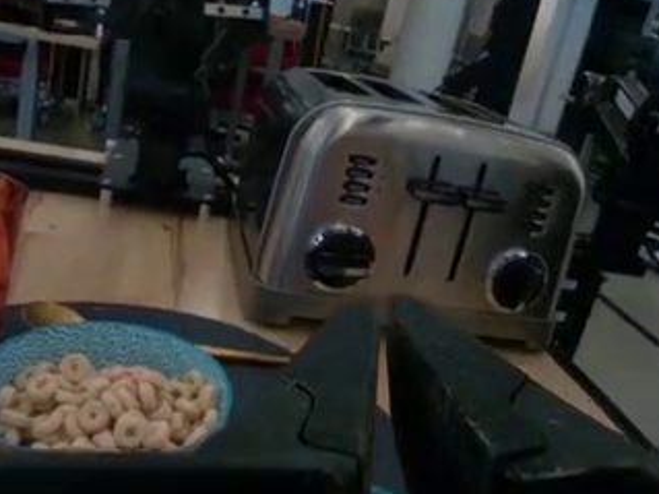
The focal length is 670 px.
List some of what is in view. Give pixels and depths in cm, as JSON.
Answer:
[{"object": "bowl", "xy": [98, 399], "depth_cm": 31.8}]

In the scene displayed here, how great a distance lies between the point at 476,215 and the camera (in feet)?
1.759

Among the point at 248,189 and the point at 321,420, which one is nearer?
the point at 321,420

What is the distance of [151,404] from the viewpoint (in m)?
0.323

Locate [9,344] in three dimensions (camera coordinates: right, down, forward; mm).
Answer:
(-162, 49, 338)

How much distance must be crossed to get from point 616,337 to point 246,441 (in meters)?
3.196

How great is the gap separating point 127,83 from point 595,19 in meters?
5.053

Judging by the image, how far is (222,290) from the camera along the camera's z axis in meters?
0.584

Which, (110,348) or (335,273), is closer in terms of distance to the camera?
(110,348)

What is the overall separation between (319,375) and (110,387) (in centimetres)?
27.3

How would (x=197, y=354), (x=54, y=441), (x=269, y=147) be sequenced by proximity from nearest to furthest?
(x=54, y=441) → (x=197, y=354) → (x=269, y=147)

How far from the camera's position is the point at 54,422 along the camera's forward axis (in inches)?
11.99

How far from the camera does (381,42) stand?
494.6 centimetres

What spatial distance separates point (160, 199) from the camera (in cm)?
74.5

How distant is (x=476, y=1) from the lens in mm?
4943

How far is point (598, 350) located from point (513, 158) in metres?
2.521

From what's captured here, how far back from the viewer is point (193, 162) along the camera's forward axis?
0.790 meters

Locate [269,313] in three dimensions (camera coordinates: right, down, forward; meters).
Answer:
(-0.048, 0.052, 0.536)
